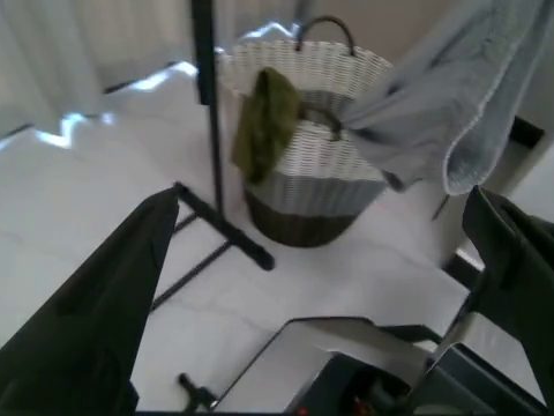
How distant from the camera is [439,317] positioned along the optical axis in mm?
991

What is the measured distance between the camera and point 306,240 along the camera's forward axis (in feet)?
3.40

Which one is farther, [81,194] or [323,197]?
[81,194]

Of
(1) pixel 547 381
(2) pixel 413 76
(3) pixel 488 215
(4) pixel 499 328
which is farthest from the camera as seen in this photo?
(2) pixel 413 76

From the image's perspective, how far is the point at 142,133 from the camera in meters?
1.34

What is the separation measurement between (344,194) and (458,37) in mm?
489

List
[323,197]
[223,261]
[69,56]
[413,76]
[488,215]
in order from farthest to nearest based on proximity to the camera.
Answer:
[69,56] > [223,261] > [323,197] > [413,76] > [488,215]

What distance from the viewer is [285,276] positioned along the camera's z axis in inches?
40.39

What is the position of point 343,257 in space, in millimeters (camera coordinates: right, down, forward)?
(196, 143, 1079)

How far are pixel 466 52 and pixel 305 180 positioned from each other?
0.47 meters

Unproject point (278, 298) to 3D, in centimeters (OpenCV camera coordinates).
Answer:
(0.8, 23.9, 98.7)

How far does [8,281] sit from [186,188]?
1.662 feet

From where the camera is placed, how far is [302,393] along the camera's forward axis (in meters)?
0.61

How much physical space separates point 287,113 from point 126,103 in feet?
3.20

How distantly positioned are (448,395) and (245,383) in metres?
0.32

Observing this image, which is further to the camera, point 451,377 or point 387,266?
point 387,266

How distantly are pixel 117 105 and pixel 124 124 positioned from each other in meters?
0.11

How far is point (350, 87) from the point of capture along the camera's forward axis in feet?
3.18

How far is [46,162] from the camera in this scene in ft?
3.99

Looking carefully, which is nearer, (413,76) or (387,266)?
(413,76)

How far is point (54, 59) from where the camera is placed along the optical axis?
117.5 cm

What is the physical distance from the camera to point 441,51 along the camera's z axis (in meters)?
0.43

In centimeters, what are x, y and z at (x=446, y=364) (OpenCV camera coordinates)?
(19.5, 18.0, 42.0)
